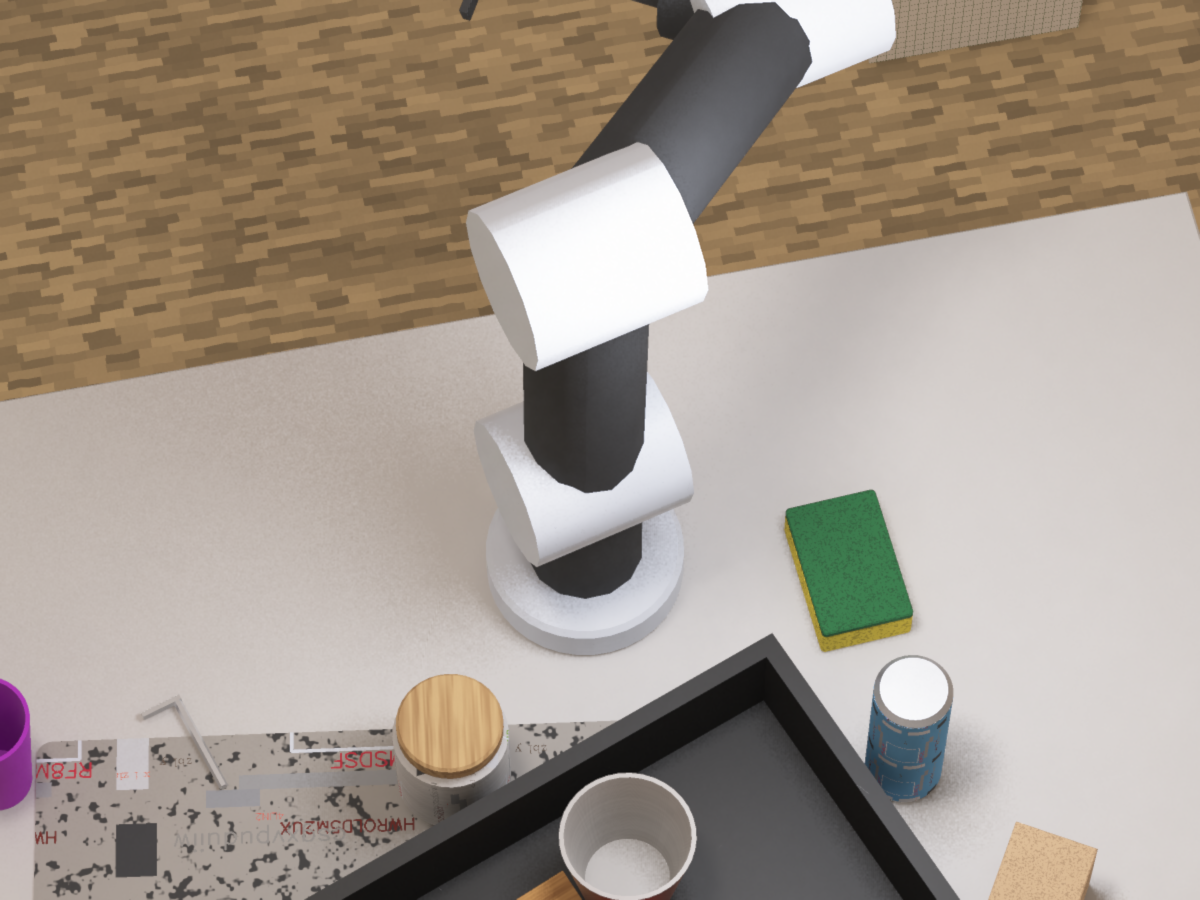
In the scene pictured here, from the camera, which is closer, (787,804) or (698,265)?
(698,265)

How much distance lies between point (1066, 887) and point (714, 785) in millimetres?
259

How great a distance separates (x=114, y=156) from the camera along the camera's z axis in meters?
4.22

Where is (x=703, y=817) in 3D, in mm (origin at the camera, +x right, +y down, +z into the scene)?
(71, 251, 3072)

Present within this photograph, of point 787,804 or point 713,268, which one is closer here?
point 787,804

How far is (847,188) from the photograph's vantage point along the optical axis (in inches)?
165.40

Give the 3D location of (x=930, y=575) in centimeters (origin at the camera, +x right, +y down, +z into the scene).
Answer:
(23.2, 8.8, 316.0)

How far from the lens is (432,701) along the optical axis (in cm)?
301.0

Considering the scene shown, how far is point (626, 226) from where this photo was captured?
2708mm

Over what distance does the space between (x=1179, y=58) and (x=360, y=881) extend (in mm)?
1613

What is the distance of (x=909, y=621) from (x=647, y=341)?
38.7cm

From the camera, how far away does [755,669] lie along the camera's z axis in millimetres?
3056

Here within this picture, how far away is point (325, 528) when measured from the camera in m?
3.18

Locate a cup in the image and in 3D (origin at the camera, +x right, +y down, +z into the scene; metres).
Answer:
[627,838], at (0.019, 0.265, 3.060)

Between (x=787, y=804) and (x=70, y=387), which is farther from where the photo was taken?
(x=70, y=387)

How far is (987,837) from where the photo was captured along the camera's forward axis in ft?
10.07

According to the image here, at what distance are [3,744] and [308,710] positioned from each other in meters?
0.21

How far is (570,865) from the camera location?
2.97 m

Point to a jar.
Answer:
(449, 746)
